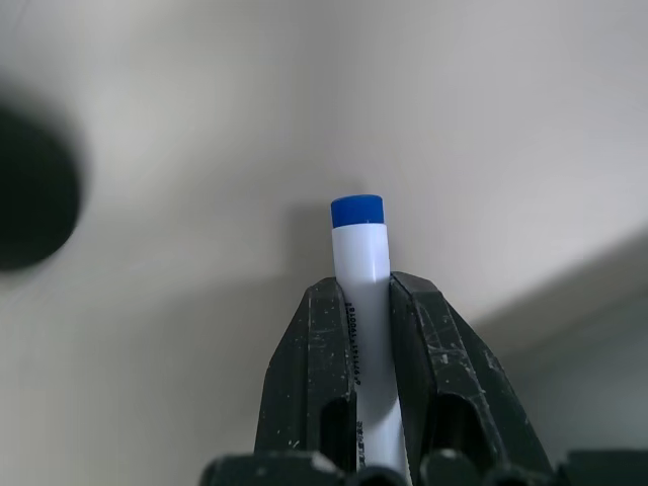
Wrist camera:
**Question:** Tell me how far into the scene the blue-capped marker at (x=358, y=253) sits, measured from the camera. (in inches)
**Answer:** 3.7 in

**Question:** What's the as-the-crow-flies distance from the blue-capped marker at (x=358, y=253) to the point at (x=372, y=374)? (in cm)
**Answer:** 2.8 cm

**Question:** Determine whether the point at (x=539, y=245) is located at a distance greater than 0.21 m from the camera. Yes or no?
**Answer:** no

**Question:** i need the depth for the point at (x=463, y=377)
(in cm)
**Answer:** 6.4 cm

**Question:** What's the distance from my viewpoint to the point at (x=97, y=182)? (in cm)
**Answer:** 13.2 cm

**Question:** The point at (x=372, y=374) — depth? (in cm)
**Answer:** 9.1 cm

